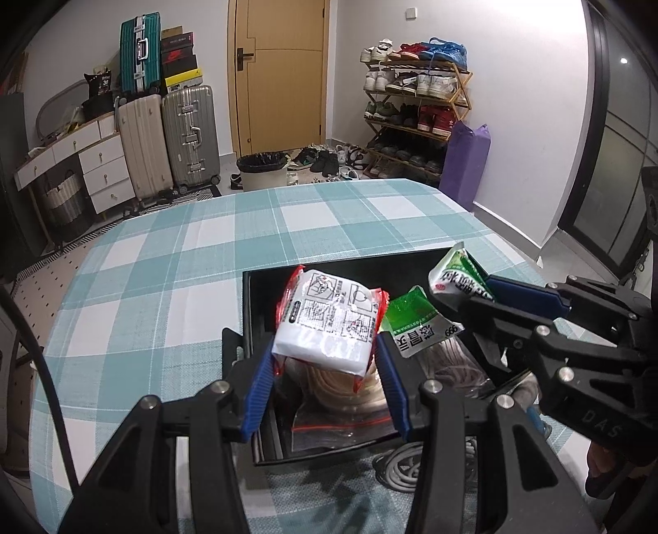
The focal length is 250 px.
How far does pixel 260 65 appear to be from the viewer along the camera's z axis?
1552 mm

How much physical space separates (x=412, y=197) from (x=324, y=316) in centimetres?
39.5

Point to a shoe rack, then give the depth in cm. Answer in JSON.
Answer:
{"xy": [415, 111], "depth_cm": 121.8}

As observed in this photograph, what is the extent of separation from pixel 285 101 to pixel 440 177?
1616 mm

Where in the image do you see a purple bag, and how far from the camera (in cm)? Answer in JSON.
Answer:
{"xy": [469, 160], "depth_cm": 102.1}

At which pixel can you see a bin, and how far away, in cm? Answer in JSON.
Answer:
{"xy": [263, 169], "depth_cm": 102.7}

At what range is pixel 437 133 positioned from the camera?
3.590 ft

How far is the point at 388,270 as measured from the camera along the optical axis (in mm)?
187

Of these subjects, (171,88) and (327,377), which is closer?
(327,377)

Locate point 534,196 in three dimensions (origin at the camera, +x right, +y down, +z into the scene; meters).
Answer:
(1.095, -0.406, 0.951)

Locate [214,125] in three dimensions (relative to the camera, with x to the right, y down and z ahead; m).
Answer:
(-0.753, -0.977, 1.345)

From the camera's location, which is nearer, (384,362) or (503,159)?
(384,362)

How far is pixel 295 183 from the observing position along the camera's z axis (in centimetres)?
129.9

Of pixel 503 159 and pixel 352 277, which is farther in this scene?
pixel 503 159

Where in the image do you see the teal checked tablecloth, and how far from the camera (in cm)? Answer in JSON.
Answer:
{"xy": [165, 267], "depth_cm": 27.0}

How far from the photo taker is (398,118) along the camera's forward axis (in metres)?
1.275

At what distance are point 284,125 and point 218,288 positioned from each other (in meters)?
2.327

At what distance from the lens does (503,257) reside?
0.313m

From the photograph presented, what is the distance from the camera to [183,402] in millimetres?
68

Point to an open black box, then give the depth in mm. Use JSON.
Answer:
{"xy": [255, 288], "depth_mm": 164}

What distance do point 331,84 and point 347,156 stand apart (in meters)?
0.952

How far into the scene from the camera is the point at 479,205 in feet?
4.222
